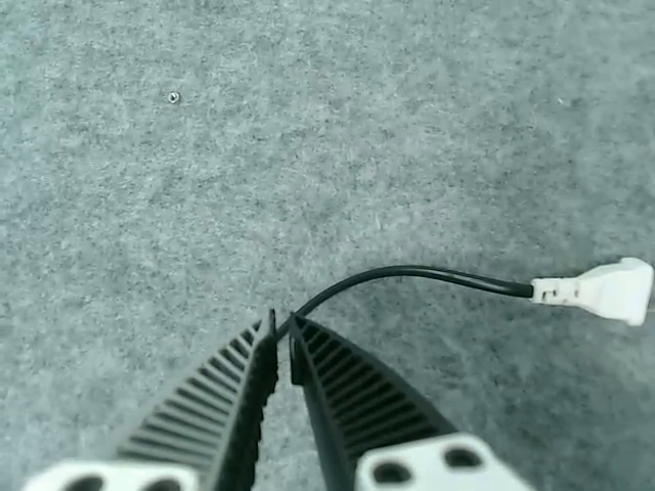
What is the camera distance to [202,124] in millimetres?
184

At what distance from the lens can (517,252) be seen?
0.546 ft

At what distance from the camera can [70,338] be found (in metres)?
0.166

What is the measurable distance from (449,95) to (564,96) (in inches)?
1.68

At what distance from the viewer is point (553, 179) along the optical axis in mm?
171

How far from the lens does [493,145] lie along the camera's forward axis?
17.5 centimetres

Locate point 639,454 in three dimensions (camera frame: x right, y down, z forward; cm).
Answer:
(10.6, 7.1, 15.3)

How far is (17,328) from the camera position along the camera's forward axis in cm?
16.7

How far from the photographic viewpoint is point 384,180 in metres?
0.174

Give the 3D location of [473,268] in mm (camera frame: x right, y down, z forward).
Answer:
(56, 10, 166)

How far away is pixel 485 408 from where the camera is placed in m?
0.156

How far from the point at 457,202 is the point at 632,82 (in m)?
0.083

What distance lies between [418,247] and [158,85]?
0.122 metres

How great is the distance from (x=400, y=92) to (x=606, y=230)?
90 mm

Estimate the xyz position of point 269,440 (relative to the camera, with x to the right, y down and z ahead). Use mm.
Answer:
(-16, 66, 154)

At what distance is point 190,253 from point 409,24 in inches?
4.99

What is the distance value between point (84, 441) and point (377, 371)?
11.4cm

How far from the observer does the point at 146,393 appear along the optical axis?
0.524 feet
